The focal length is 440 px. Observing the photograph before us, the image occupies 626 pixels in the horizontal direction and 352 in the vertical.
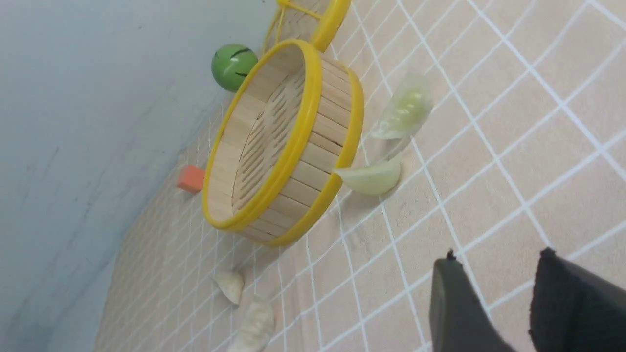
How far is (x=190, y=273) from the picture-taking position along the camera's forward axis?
657 mm

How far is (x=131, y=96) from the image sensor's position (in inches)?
33.92

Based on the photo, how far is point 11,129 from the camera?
2.921 feet

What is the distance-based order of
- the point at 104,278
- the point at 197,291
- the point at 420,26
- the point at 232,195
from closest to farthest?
the point at 420,26
the point at 232,195
the point at 197,291
the point at 104,278

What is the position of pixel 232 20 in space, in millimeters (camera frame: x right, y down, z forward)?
(-155, -281, 764)

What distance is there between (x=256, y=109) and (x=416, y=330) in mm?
377

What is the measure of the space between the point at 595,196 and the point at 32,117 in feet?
3.189

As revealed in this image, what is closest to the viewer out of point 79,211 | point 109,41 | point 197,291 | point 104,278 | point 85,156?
point 197,291

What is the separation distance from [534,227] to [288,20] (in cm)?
45.8

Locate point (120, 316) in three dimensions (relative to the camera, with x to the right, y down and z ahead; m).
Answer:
(-0.409, 0.267, 0.902)

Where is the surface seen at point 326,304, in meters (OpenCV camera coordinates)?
(0.004, 0.100, 0.371)

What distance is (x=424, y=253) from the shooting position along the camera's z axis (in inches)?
12.03

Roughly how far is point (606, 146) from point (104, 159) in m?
0.971

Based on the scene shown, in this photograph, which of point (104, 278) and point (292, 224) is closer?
point (292, 224)

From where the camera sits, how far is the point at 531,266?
24.1 cm

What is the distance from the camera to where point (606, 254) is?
21.3 centimetres

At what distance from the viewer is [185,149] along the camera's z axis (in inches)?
37.92

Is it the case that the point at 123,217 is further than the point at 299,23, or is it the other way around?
the point at 123,217

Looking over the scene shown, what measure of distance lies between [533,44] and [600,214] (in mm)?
126

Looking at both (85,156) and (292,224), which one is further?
(85,156)

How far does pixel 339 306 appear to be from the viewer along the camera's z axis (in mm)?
357

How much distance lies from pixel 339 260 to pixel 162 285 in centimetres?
47.8

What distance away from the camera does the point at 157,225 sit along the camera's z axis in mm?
923
